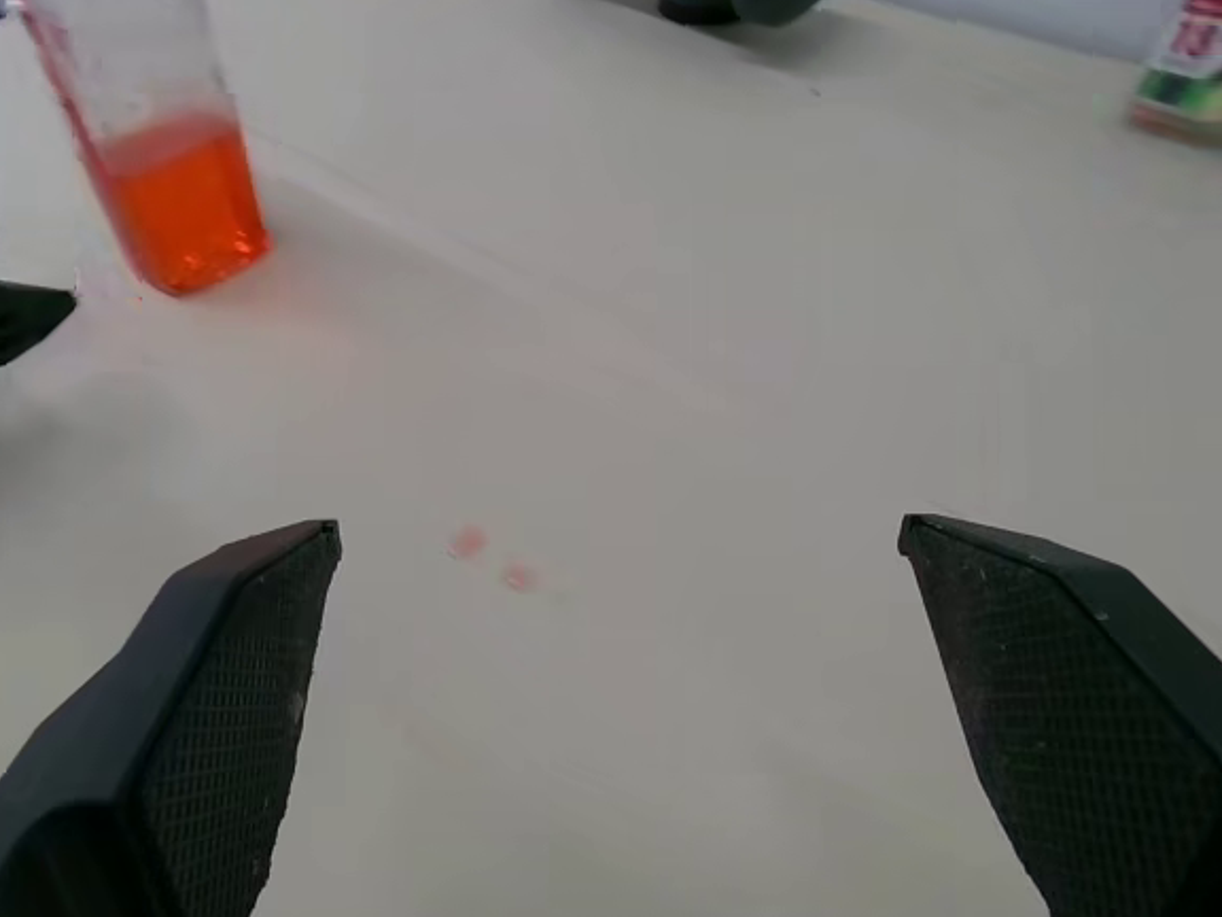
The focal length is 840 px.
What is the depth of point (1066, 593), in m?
0.073
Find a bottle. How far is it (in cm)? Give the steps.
Position in the image: (117, 26)
Endpoints: (74, 135), (217, 70)
Size in pixels = √((217 − 74)² + (135 − 70)²) = 157 px
Actual size ≈ 5.7 cm
Distance = focal length × actual size / size in pixels = 840 × 5.7 / 157 = 30.5 cm
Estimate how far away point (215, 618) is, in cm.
7.0
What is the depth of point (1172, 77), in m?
0.414
